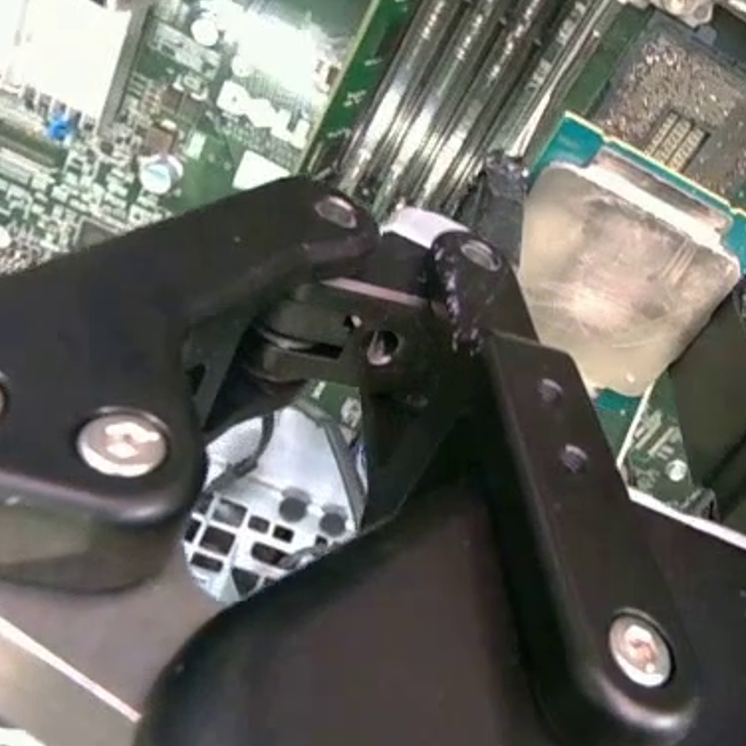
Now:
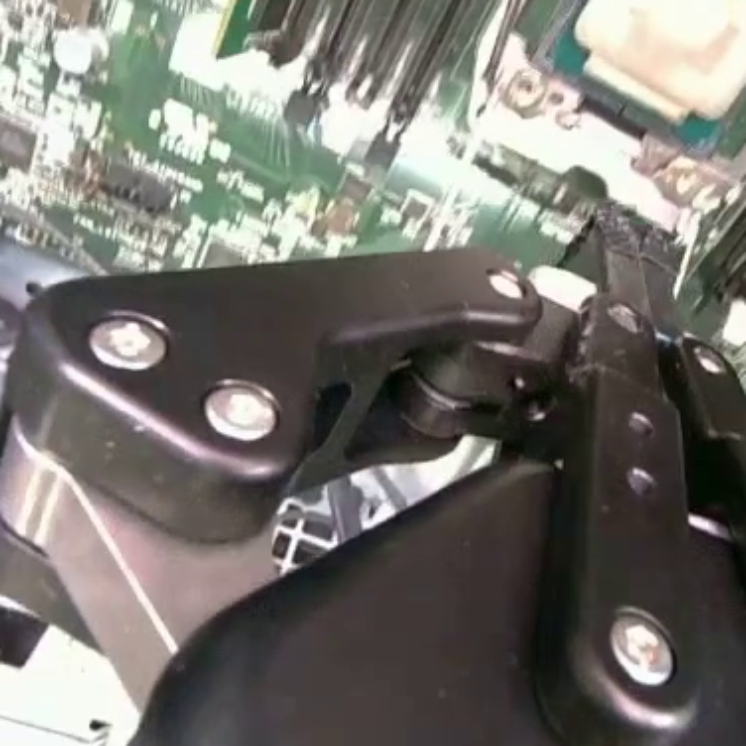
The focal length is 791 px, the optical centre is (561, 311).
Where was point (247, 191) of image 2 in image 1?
hidden
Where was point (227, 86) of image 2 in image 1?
hidden
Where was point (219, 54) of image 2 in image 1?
hidden
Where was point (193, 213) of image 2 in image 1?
hidden
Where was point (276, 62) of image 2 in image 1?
hidden
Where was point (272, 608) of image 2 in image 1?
on the gripper
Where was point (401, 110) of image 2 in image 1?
hidden
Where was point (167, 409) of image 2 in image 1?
on the gripper
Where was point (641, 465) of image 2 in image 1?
on the gripper
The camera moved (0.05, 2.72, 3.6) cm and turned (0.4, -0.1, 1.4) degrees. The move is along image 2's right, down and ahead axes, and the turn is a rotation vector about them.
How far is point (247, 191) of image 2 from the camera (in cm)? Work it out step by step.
Match in image 1: hidden, so can't triangulate
Depth by eye ≈ 20.7 cm
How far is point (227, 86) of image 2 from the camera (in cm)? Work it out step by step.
Match in image 1: hidden, so can't triangulate
Depth by eye ≈ 19.3 cm
